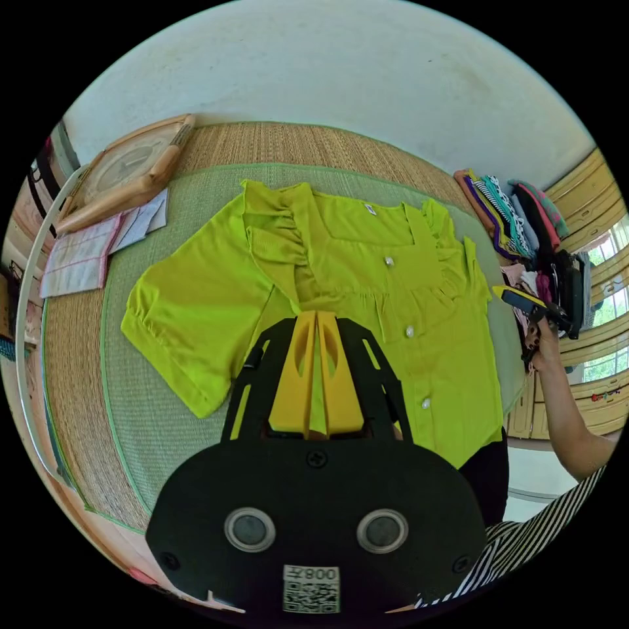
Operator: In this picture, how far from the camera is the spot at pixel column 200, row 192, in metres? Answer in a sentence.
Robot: The spot at pixel column 200, row 192 lies at roughly 0.262m from the camera.
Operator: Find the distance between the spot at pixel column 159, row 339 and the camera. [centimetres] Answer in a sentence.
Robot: The spot at pixel column 159, row 339 has a depth from the camera of 19.6cm.
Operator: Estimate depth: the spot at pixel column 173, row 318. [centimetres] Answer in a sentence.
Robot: The camera is separated from the spot at pixel column 173, row 318 by 20.9cm.
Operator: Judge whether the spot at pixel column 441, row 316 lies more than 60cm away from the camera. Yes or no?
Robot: no
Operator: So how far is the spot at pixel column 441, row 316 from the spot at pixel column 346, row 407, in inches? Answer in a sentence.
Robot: The distance separating the spot at pixel column 441, row 316 and the spot at pixel column 346, row 407 is roughly 14.4in.
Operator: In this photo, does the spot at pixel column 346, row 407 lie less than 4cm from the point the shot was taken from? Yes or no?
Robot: no
